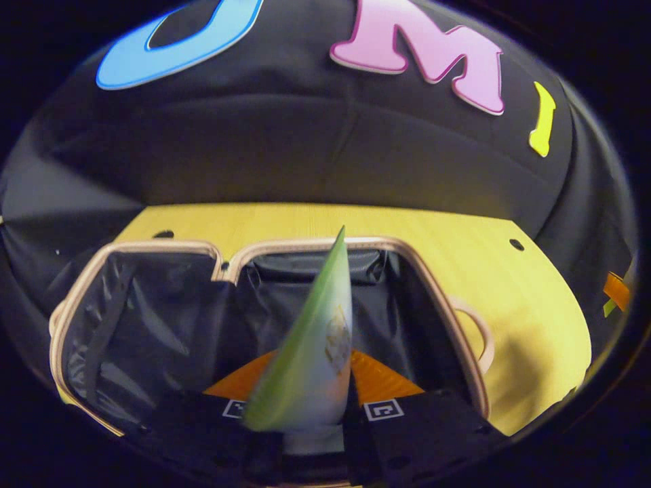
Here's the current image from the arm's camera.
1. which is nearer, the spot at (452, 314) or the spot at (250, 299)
The spot at (452, 314).
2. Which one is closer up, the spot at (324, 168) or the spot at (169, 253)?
The spot at (169, 253).
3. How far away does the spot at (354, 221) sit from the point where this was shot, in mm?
Around 419mm.
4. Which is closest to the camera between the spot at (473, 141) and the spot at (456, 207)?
The spot at (473, 141).
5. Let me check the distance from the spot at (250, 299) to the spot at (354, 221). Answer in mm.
Around 265mm.
